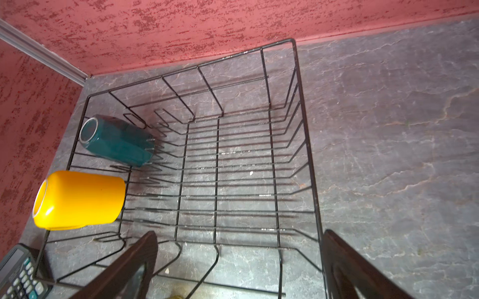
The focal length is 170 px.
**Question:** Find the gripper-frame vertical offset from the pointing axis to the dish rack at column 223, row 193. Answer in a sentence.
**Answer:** The gripper's vertical error to the dish rack at column 223, row 193, expressed in its own frame, is 0.142 m down.

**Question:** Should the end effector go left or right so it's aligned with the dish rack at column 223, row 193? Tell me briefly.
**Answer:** Left, judging by the image.

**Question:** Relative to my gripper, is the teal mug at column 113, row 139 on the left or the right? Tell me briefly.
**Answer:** From what I can see, left.

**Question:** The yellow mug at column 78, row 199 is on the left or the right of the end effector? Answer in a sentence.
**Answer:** That's left.

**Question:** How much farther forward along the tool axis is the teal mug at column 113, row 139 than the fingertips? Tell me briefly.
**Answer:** The teal mug at column 113, row 139: 0.215 m.

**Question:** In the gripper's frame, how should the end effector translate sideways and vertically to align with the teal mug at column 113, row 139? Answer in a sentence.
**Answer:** To center the teal mug at column 113, row 139 on the tool axis, the gripper moves 0.227 m left and 0.039 m down.

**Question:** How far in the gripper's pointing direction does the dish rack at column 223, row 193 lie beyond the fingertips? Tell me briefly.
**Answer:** 0.199 m more.

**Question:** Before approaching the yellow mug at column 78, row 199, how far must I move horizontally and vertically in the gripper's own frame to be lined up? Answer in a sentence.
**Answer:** Move the gripper 0.243 m left and 0.095 m down.

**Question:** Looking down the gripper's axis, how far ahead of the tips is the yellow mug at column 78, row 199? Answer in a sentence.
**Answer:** I'd say 0.130 m.

